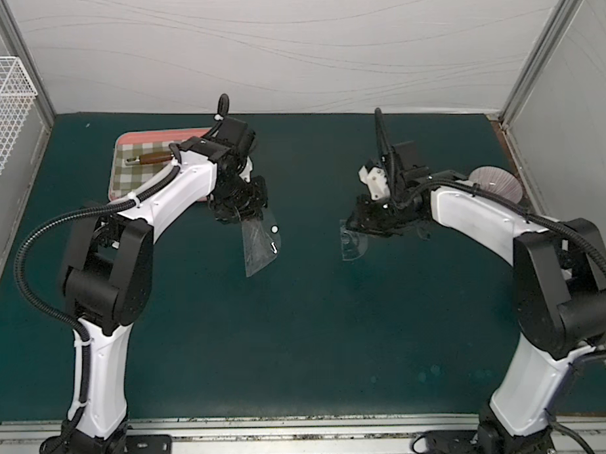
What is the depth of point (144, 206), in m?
0.576
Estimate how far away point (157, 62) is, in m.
1.123
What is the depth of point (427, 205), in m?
0.707
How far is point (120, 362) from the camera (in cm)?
62.0
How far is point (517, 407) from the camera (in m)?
0.625
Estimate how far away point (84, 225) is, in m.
0.537
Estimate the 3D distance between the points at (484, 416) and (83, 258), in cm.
60.2
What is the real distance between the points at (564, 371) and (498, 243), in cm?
16.2
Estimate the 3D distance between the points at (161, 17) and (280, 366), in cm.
75.6
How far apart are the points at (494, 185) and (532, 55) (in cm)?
32.5
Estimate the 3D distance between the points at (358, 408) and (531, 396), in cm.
30.0
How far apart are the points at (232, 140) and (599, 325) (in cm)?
53.5
